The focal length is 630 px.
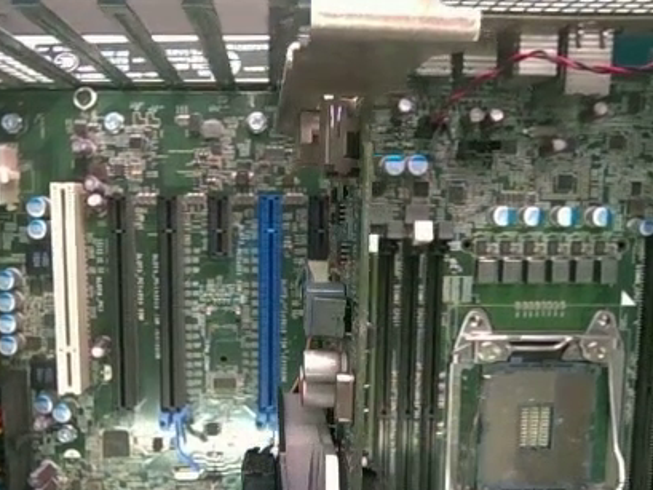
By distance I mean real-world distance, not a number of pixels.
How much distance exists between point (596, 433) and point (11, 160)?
0.890 ft

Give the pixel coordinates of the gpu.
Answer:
(312,318)

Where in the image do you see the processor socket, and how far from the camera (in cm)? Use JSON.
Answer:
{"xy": [543, 423], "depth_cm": 27.6}

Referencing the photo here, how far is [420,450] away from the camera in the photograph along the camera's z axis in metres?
0.272

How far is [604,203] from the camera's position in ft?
0.896

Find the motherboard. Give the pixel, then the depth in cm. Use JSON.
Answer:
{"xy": [537, 288], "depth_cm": 27.3}

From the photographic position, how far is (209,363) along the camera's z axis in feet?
0.858

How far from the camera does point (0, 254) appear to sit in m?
0.252

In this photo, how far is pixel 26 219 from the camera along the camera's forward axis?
0.822 feet

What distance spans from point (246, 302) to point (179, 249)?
0.117 feet

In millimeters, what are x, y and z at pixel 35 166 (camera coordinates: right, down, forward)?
(-119, -32, 250)

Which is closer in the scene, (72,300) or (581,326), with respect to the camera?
(72,300)

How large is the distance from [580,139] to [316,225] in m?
0.115

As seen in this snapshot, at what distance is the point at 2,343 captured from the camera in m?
0.246

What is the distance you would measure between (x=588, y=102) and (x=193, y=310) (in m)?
0.183

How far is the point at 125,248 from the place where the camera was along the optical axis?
0.249m

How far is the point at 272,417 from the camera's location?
0.263m

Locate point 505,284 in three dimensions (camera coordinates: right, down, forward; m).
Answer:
(0.075, 0.017, 0.271)
